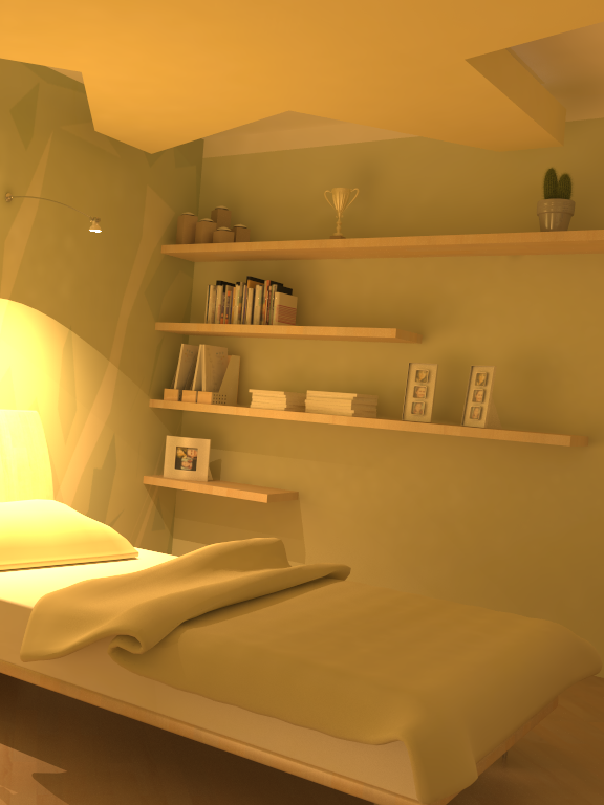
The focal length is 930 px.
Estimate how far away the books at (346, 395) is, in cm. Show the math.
Opposite edges: (306, 394), (378, 398)
True span: about 33.4 cm
Apparent span = sqrt((378 - 306)^2 + (398 - 394)^2) = 72 px
Depth = focal length * true span / apparent span = 930 * 33.4 / 72 = 431.4 cm
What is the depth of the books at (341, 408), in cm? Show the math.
Opposite edges: (305, 405), (375, 413)
True span: about 32.8 cm
Apparent span = sqrt((375 - 305)^2 + (413 - 405)^2) = 70 px
Depth = focal length * true span / apparent span = 930 * 32.8 / 70 = 435.8 cm
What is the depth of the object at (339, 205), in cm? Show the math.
Opposite edges: (341, 187), (341, 238)
True span: about 24.3 cm
Apparent span = 238 - 187 = 51 px
Depth = focal length * true span / apparent span = 930 * 24.3 / 51 = 443.1 cm
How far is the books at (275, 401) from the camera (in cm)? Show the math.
Opposite edges: (252, 401), (304, 404)
True span: about 25.6 cm
Apparent span = sqrt((304 - 252)^2 + (404 - 401)^2) = 52 px
Depth = focal length * true span / apparent span = 930 * 25.6 / 52 = 457.8 cm
